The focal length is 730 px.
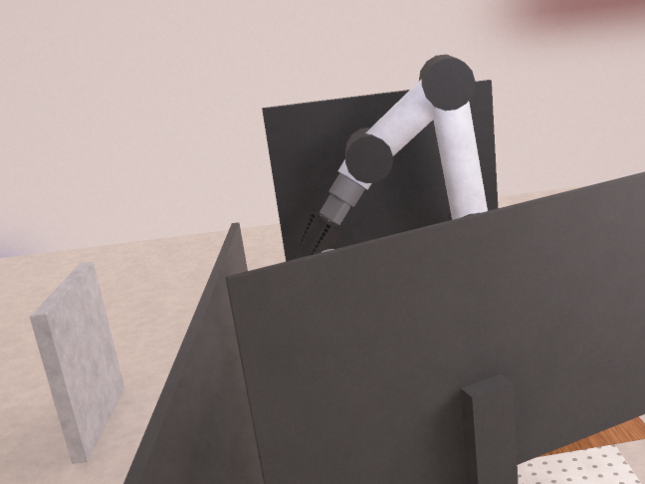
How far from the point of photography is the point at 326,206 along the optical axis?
1.737 m

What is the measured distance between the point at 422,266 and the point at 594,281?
0.242m

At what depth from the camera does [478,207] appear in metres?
1.646

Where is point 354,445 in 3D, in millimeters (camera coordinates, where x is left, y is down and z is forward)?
(-35, 223, 796)

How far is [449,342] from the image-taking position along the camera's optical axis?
2.657 feet

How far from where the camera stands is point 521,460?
894 mm

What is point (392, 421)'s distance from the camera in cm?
80.7

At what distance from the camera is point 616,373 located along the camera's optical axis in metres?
0.920

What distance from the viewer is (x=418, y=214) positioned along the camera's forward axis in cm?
189.2

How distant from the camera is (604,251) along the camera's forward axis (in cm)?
86.3

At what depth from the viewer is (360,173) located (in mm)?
1677

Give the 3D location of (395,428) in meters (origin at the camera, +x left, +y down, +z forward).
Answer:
(-0.082, 0.209, 0.811)

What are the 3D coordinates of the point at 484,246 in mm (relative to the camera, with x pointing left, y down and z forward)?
(-177, 5, 796)

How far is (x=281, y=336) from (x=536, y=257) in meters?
0.310
